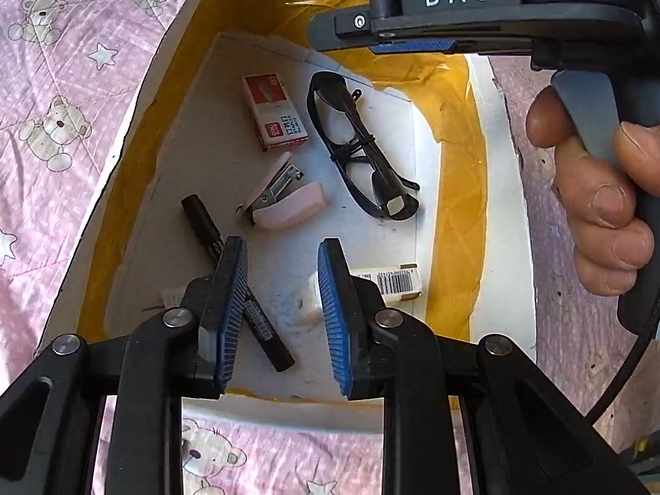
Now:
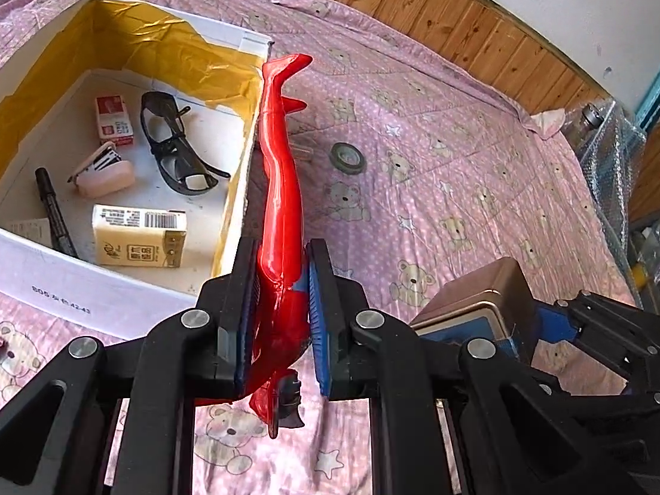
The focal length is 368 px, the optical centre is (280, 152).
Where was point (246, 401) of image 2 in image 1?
hidden
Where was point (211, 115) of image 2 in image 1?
[379, 100]
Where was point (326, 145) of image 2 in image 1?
hidden
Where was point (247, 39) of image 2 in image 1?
hidden
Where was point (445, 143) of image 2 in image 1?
hidden
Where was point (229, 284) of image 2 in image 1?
on the gripper
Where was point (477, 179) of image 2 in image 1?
hidden
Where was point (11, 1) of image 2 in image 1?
out of view
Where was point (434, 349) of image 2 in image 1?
on the gripper
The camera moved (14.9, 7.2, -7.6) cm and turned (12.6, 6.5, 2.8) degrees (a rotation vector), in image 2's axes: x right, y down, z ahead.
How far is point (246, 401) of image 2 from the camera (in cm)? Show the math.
Same point in image 1: hidden, so can't triangulate
Estimated depth ≈ 24.2 cm
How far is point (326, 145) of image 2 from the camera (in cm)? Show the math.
Same point in image 1: hidden, so can't triangulate
Estimated depth ≈ 49.9 cm
